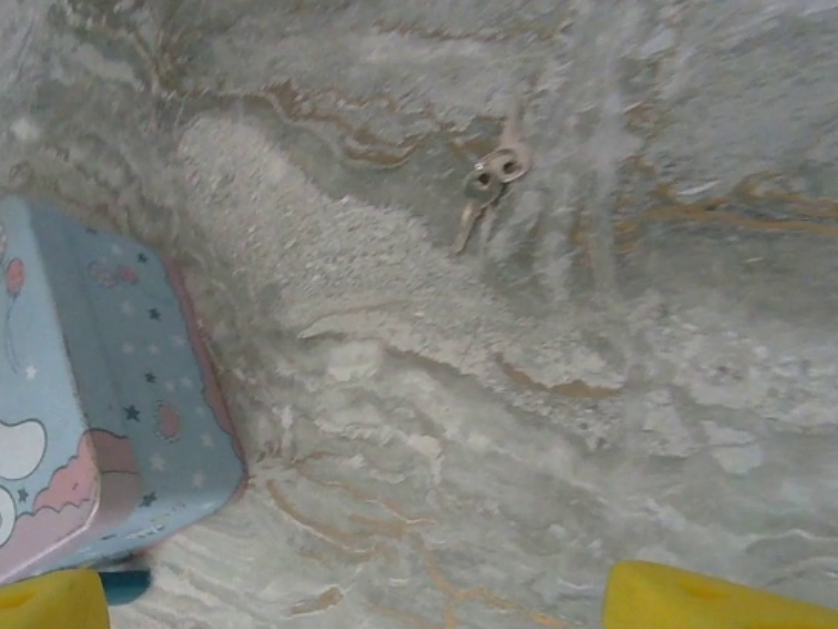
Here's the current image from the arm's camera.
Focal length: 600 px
**Hey, can you tell me whether the teal glint near (129, 579) is to the left of the gripper?
A: Yes
B: No**
A

**If the goal is to move the gripper toward the tin near (25, 414), is the correct sideways direction left or right?
A: left
B: right**
A

**Would a 30 centimeters advance along the gripper axis leave the fingertips short of the level of the teal glint near (129, 579)?
A: No
B: Yes**
A

**To get the tin near (25, 414) to the teal glint near (129, 579), which way does it have to go in the frame: down or up?
A: down
B: up**
A

